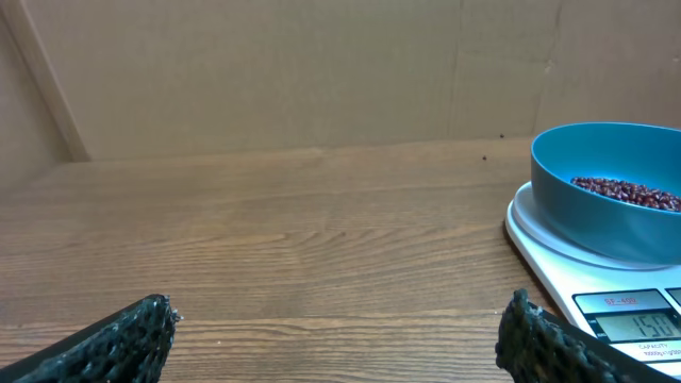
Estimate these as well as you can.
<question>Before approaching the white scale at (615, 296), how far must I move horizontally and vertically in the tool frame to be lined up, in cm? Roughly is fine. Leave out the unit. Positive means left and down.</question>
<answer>-22, 12</answer>
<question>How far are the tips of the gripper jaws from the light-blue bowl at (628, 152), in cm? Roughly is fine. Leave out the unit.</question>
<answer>40</answer>
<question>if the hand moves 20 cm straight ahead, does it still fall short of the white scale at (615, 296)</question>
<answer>no</answer>
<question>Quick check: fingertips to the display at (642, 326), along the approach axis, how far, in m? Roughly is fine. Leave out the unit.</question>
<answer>0.11</answer>
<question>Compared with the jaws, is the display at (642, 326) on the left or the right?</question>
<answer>right</answer>
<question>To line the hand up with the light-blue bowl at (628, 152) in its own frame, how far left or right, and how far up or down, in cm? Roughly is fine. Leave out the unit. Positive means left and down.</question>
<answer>-30, 5</answer>
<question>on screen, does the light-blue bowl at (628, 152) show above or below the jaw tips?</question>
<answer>above</answer>
